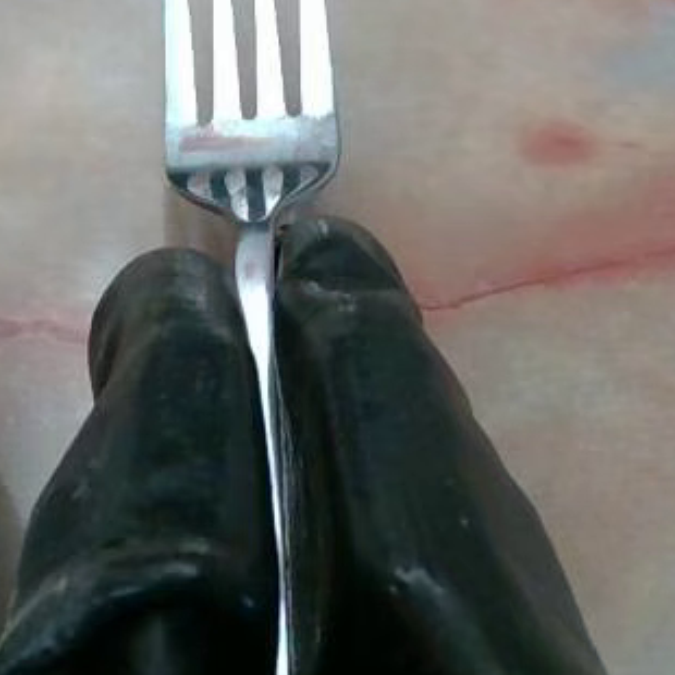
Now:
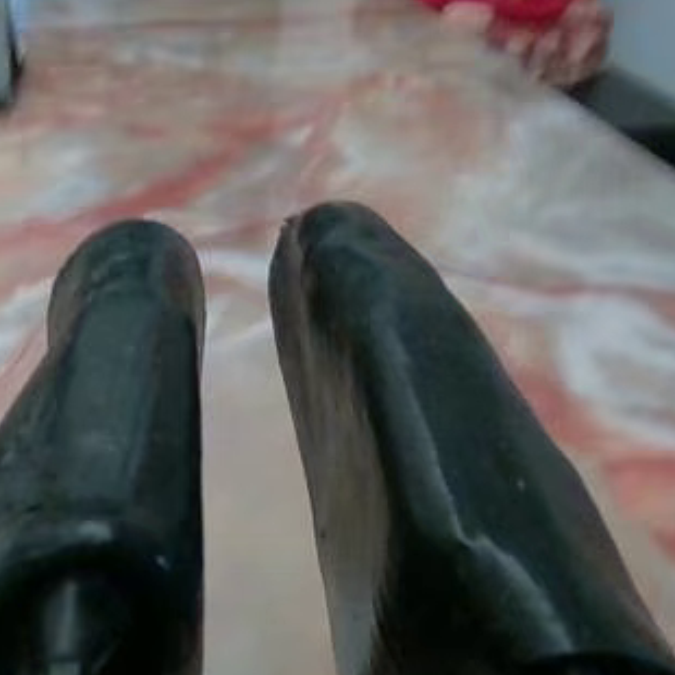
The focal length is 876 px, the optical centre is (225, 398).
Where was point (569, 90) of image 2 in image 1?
out of view
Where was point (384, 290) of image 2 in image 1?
on the gripper
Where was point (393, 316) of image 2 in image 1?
on the gripper
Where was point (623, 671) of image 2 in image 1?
on the gripper
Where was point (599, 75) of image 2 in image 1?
out of view
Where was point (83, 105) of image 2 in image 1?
out of view
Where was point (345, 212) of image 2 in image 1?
on the gripper
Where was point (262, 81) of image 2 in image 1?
out of view
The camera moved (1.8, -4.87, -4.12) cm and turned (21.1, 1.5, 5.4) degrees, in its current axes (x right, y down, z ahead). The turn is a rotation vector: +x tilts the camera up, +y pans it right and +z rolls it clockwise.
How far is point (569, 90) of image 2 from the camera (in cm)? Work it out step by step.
Match in image 1: out of view, so can't triangulate
Estimated depth ≈ 97.1 cm
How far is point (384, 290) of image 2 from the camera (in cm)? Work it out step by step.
Match in image 1: it moves with the camera, so can't triangulate
Estimated depth ≈ 7.9 cm
